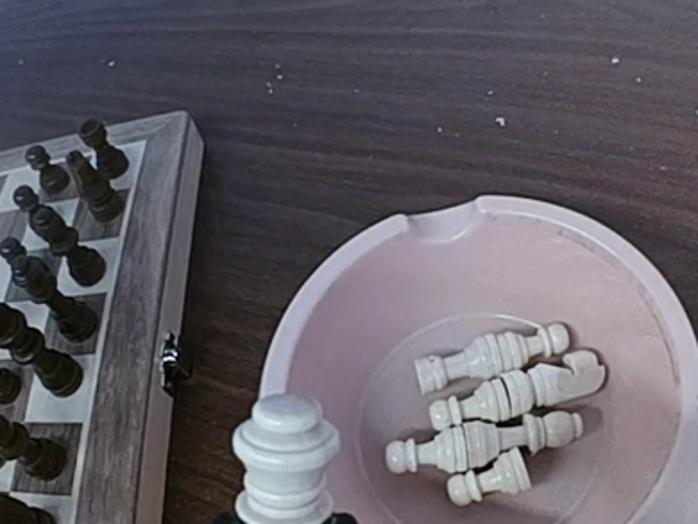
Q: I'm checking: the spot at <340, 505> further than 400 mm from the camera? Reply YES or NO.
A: NO
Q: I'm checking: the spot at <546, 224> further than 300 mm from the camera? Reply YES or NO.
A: NO
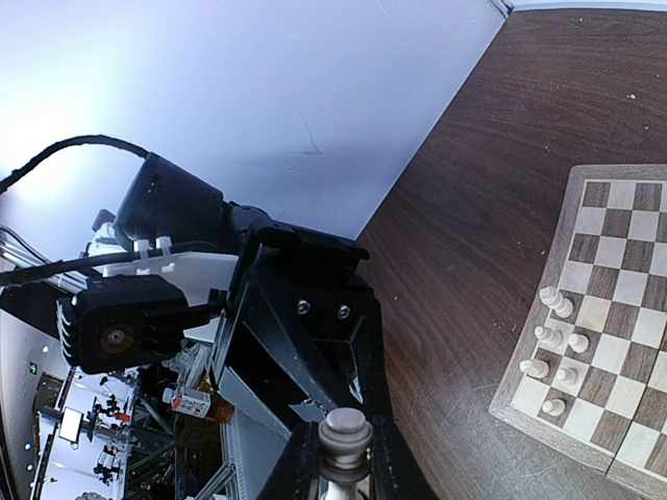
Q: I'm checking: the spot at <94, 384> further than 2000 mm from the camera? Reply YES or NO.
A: YES
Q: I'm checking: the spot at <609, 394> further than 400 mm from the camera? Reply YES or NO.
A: NO
